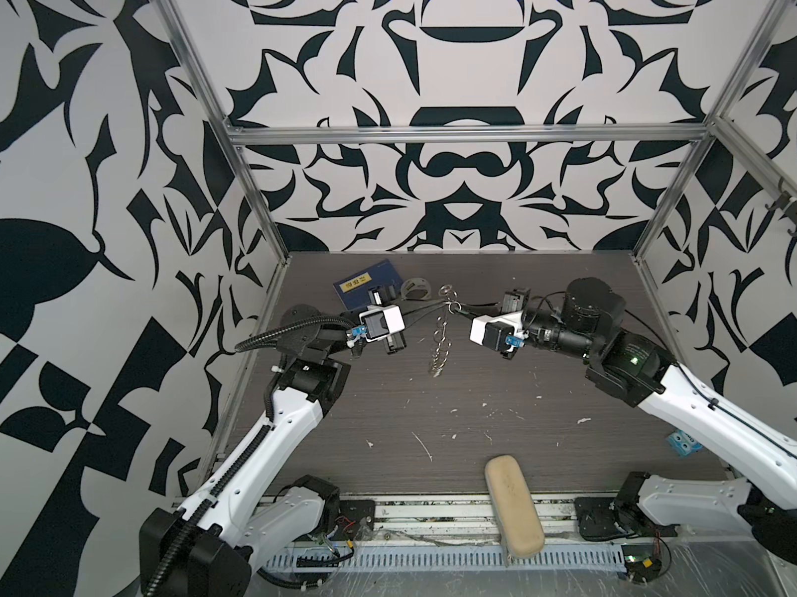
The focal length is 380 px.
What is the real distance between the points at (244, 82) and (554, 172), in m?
0.802
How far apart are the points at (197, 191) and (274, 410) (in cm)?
63.6
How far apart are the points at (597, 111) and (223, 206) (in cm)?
95.1
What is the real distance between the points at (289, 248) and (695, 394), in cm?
119.1
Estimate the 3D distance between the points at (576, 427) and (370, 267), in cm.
72.8
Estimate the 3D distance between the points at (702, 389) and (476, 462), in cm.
51.5
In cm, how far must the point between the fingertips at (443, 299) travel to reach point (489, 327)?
11.9
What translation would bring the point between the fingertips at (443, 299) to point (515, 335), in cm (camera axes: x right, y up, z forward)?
9.2, -4.4, -8.8
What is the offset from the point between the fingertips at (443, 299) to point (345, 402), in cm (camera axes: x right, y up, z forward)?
-15.0, -15.9, 1.2
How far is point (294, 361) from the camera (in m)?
0.556
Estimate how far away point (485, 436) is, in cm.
86.4
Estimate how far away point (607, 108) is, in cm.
92.4
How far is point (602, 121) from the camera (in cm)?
94.4
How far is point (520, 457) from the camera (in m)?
0.849
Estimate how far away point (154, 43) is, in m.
0.747
